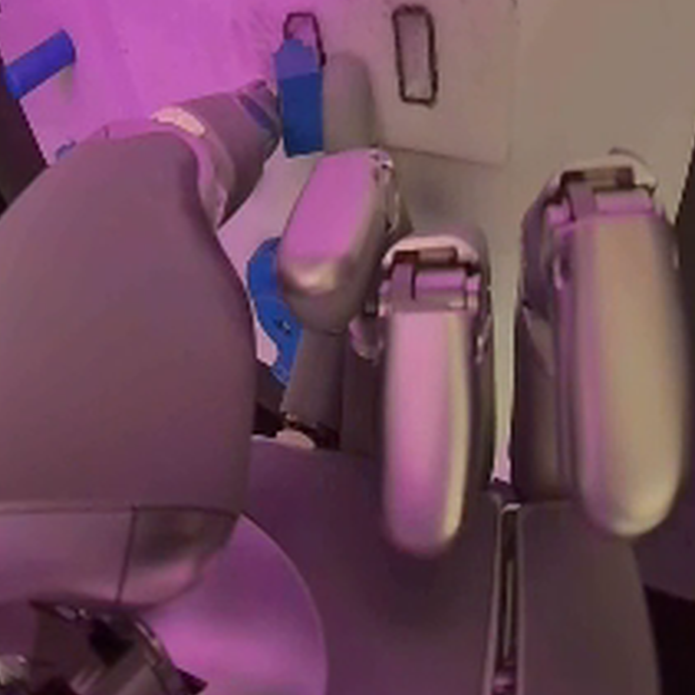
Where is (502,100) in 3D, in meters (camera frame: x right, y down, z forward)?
(0.044, -0.051, 0.113)

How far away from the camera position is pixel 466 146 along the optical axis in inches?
4.98

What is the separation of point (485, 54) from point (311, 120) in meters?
0.053

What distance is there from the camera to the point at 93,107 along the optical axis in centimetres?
20.5

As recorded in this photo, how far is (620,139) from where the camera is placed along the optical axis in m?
0.108

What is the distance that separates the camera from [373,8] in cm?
10.9

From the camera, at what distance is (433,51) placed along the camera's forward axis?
11.0 centimetres

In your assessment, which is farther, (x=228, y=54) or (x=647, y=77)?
(x=228, y=54)

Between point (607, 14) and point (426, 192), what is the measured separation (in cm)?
7.6

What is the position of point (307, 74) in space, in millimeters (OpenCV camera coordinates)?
(-10, -63, 119)

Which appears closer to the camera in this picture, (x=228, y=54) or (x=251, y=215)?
(x=228, y=54)

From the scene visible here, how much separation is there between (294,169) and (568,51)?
11.0cm

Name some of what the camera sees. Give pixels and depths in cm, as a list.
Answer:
- small blue peg (298,103): 12.4 cm

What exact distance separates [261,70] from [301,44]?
25mm

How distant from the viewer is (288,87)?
4.74 inches

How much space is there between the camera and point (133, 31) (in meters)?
0.166

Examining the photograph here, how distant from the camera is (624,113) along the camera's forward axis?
0.104 meters

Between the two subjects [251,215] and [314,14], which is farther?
[251,215]
